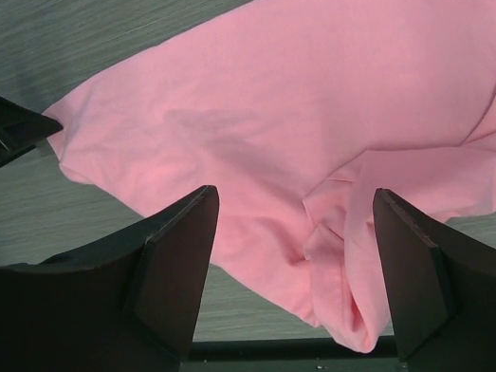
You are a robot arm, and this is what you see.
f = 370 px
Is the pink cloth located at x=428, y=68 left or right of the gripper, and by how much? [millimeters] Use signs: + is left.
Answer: -106
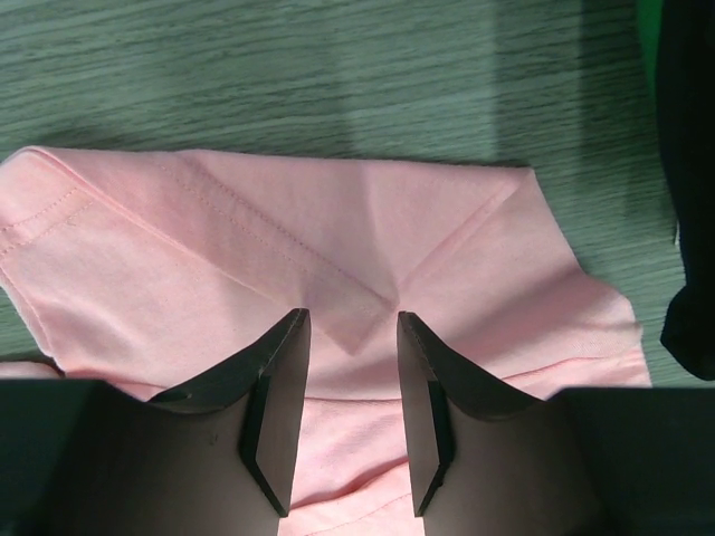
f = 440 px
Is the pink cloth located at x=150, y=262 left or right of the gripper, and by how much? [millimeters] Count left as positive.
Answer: 70
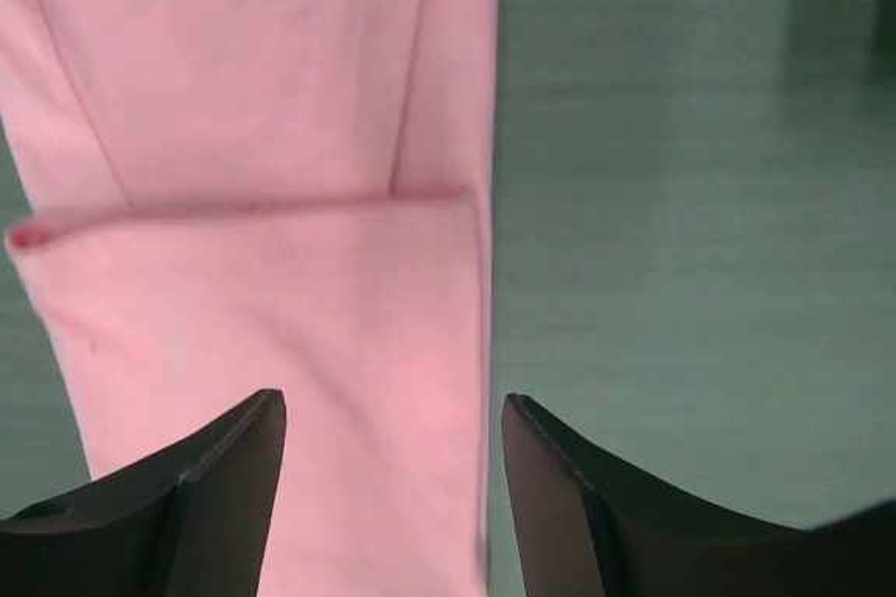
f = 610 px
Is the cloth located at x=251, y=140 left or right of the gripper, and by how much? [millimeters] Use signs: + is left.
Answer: 62
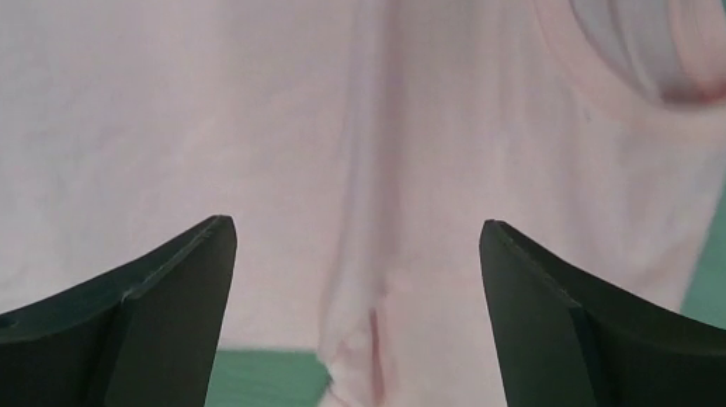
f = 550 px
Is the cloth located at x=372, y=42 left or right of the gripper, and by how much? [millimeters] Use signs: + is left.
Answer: -6
